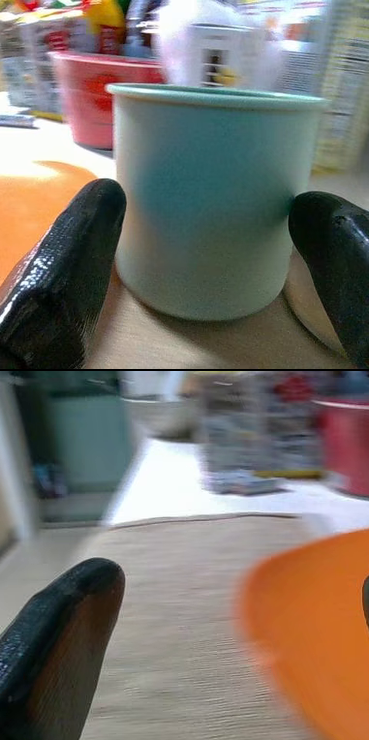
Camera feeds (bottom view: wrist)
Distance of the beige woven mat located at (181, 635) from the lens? 7.7 in
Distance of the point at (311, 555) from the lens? 9.2 in
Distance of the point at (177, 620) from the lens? 8.1 in
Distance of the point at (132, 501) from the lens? 15.4 in
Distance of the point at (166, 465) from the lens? 19.8 in
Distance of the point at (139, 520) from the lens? 13.2 in
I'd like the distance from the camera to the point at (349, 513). 12.9 in
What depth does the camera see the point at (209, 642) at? 7.4 in
